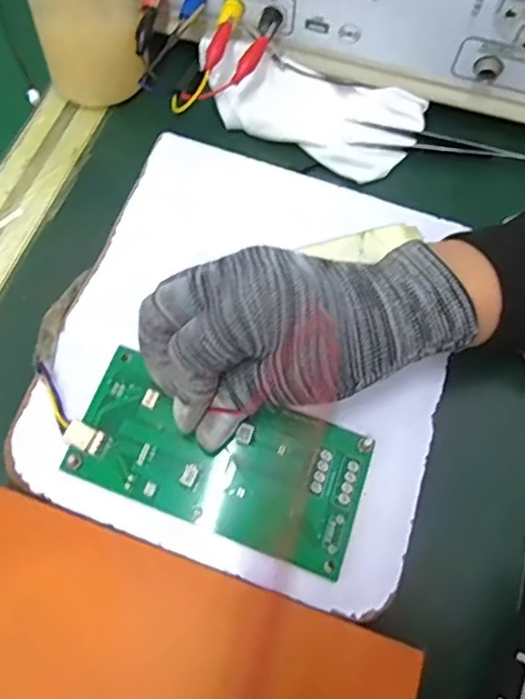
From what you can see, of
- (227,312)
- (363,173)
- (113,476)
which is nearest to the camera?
(227,312)

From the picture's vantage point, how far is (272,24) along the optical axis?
1.123 ft

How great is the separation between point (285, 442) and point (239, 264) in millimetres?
94

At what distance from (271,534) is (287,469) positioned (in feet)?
0.096

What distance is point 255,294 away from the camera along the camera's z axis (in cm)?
23.3

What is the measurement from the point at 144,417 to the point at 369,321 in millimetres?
119

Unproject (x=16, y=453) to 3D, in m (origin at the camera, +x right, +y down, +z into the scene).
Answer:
(-0.117, 0.049, 0.289)

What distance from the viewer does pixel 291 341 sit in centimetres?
24.3

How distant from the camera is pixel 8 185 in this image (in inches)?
13.90

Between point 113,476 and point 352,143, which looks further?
point 352,143

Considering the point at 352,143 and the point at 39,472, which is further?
the point at 352,143

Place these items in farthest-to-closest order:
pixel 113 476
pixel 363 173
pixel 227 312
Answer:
1. pixel 363 173
2. pixel 113 476
3. pixel 227 312

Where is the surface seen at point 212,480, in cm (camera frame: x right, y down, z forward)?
(-2.3, 6.0, 28.6)

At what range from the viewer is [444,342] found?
0.879ft

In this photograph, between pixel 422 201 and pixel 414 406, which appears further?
pixel 422 201

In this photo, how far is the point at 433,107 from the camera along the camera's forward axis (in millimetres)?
366

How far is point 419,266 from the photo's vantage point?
271 mm

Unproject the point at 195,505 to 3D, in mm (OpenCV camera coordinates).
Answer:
(-31, 71, 283)

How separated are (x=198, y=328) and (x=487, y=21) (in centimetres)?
23.9

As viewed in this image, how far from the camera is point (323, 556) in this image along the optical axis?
279 millimetres

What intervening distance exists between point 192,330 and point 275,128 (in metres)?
0.177

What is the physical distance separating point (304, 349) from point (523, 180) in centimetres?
22.4

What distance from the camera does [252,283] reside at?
0.235 m
